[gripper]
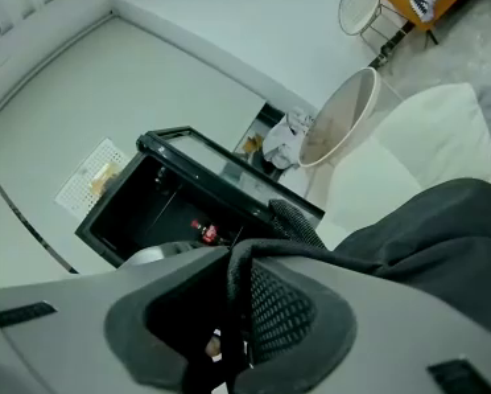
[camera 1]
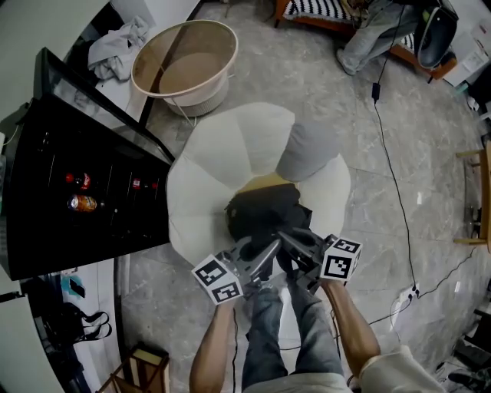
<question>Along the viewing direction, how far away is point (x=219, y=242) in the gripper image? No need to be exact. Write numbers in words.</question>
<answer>Seventy-eight centimetres.</answer>
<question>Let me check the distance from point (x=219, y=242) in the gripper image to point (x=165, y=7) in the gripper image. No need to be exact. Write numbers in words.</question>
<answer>One hundred ninety-two centimetres.</answer>
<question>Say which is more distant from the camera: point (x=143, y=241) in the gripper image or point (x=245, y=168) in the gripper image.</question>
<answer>Point (x=245, y=168) in the gripper image.</answer>
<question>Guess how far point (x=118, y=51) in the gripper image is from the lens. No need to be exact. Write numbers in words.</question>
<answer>One hundred twenty-one centimetres.</answer>
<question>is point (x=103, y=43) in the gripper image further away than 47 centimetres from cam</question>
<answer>Yep.</answer>
